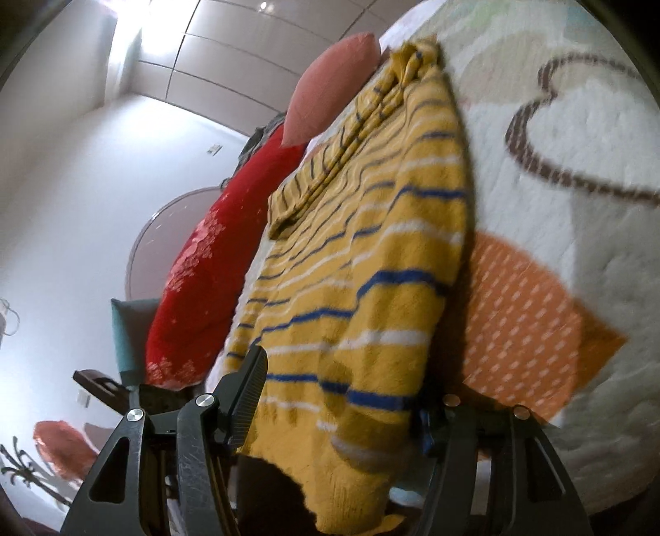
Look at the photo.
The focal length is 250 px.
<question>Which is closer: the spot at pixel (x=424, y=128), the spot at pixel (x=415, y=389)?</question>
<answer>the spot at pixel (x=415, y=389)</answer>
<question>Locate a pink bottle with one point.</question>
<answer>pink bottle not visible</answer>
